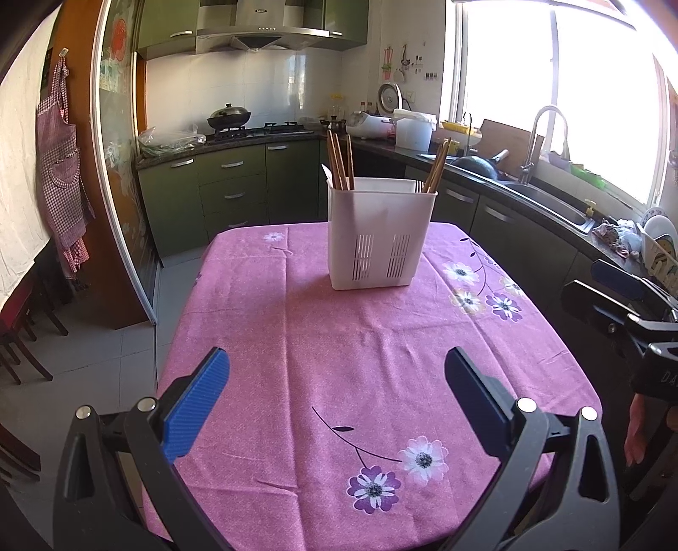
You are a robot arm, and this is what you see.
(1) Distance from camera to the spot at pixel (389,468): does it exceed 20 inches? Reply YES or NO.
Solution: NO
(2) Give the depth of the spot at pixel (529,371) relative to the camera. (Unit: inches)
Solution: about 10.6 inches
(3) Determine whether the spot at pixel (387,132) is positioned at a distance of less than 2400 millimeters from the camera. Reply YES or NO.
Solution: YES
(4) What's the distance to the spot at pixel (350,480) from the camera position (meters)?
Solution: about 0.181 meters
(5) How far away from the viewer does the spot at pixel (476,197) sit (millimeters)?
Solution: about 798 millimeters
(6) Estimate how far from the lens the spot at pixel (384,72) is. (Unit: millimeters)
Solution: about 1539 millimeters
